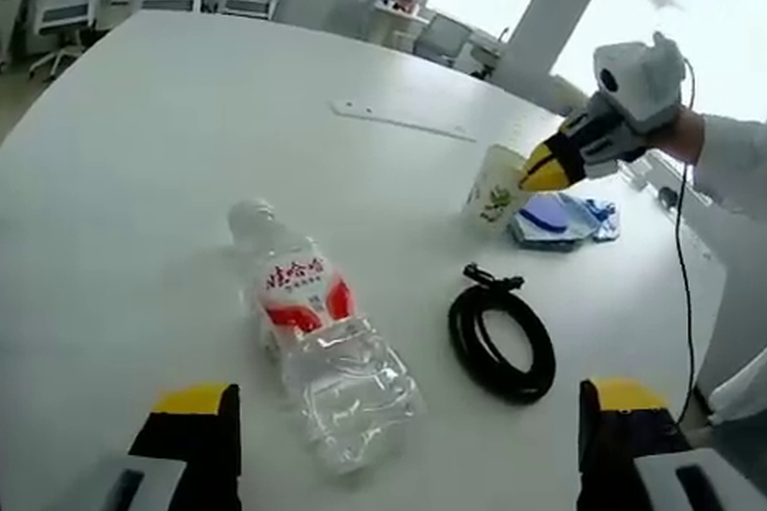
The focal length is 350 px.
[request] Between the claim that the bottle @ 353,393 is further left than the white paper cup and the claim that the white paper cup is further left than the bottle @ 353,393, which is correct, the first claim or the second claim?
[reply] The first claim
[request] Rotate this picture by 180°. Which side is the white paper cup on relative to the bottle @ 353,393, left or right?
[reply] Left
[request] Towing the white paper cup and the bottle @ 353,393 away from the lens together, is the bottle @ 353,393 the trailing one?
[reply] Yes
